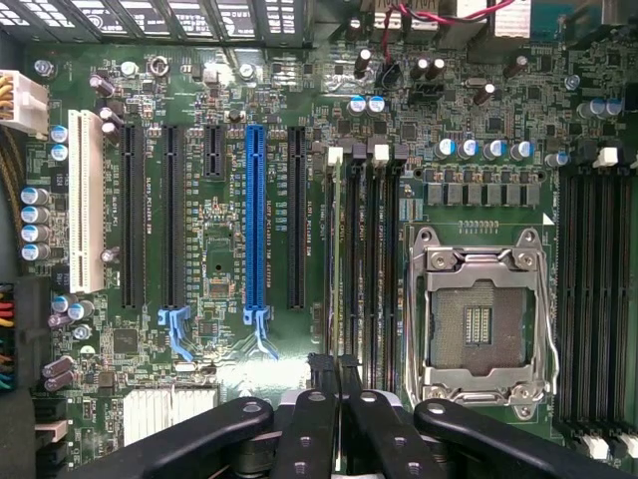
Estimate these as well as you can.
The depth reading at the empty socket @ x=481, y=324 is 20.5 centimetres.
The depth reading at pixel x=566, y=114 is 20.7 centimetres.
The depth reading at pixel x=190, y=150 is 19.8 centimetres.
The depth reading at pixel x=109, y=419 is 20.0 centimetres.
